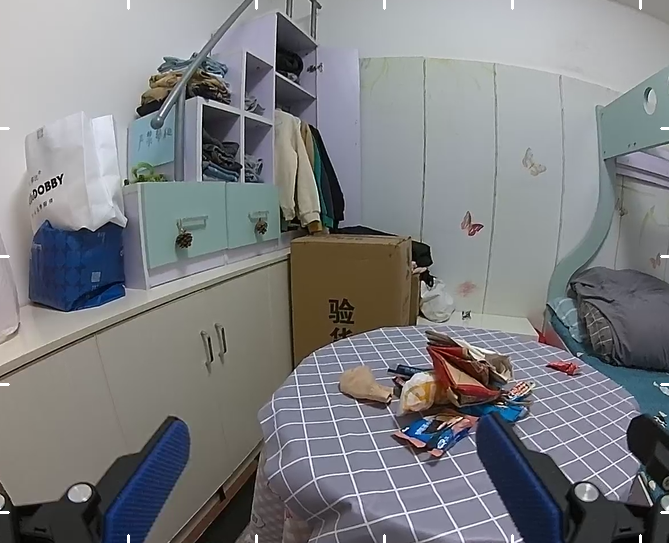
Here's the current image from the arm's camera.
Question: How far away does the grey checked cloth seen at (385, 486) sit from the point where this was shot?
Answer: 1.0 feet

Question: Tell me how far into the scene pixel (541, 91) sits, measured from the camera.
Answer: 5.0 feet

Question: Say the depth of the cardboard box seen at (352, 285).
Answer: 4.4 feet

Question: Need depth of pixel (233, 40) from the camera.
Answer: 4.6 feet

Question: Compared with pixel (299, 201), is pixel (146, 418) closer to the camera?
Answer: Yes

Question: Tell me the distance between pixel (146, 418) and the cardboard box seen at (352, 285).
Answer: 2.8 feet

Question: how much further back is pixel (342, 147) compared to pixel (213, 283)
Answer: 2.9 feet

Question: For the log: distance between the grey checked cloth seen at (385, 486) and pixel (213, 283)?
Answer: 2.7 feet

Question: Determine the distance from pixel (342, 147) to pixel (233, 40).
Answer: 2.8 feet

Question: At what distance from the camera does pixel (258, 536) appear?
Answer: 1.8 feet

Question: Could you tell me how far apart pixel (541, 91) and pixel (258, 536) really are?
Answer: 7.4 feet

